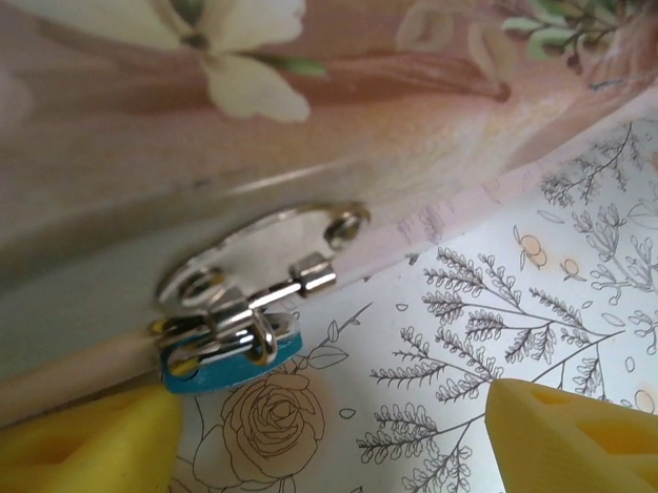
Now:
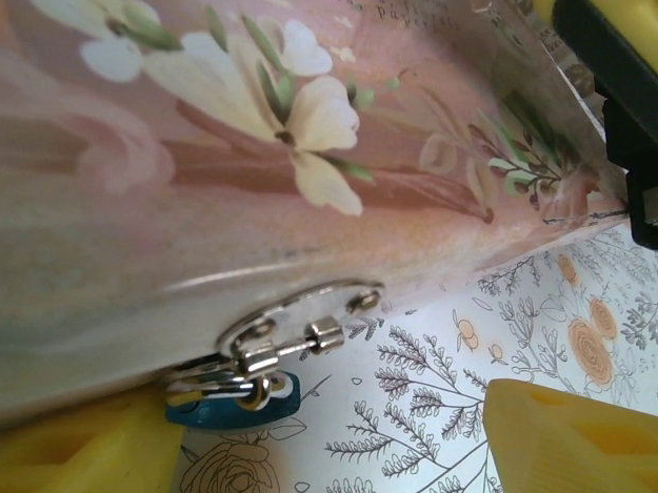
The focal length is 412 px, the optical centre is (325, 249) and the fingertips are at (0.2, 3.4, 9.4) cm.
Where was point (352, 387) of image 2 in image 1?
[397, 313]
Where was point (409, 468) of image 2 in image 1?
[467, 392]
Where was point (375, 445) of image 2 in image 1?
[426, 370]
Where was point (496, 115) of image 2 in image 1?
out of view
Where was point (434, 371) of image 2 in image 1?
[493, 292]
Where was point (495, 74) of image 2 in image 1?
out of view
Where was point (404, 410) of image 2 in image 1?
[459, 334]
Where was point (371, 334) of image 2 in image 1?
[415, 259]
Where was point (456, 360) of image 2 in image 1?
[519, 279]
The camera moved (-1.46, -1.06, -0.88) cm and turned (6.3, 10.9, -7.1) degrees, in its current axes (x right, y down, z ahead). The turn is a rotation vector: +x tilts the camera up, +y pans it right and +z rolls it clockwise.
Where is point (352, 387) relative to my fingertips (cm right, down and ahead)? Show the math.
In image 1: (397, 313)
Lens distortion: small
With the camera's turn undone = (397, 313) rotated by (-6.3, -10.9, 7.1) degrees = (307, 363)
Disparity in x = 307 − 352 = -45 px
Pixels from centre = 307 − 325 = -18 px
Depth = (focal length × move right − pixels from centre × move ahead) / disparity = (412 × (-1.46) − (-18) × (-0.88)) / (-45) = (-601.52 − 15.84) / (-45) = -617.36 / (-45) = 13.7 cm
Right of the camera = (x − centre x) × depth / focal length = (352 − 325) × 13.7 / 412 = 0.9 cm
Down from the camera = (y − centre y) × depth / focal length = (387 − 249) × 13.7 / 412 = 4.6 cm
Offset = (right, down, depth) − fingertips = (0.9, 4.6, 13.7) − (0.2, 3.4, 9.4) = (0.7, 1.2, 4.3) cm
Between the fingers? no
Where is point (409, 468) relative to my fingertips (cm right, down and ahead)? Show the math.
In image 1: (467, 392)
Lens distortion: small
With the camera's turn undone = (467, 392) rotated by (-6.3, -10.9, 7.1) degrees = (367, 450)
Disparity in x = 367 − 409 = -42 px
Pixels from centre = 367 − 325 = 42 px
Depth = (focal length × move right − pixels from centre × move ahead) / disparity = (412 × (-1.46) − 42 × (-0.88)) / (-42) = (-601.52 − (-36.96)) / (-42) = -564.56 / (-42) = 13.4 cm
Right of the camera = (x − centre x) × depth / focal length = (409 − 325) × 13.4 / 412 = 2.7 cm
Down from the camera = (y − centre y) × depth / focal length = (468 − 249) × 13.4 / 412 = 7.1 cm
Offset = (right, down, depth) − fingertips = (2.7, 7.1, 13.4) − (0.2, 3.4, 9.4) = (2.5, 3.7, 4.0) cm
Between the fingers? no
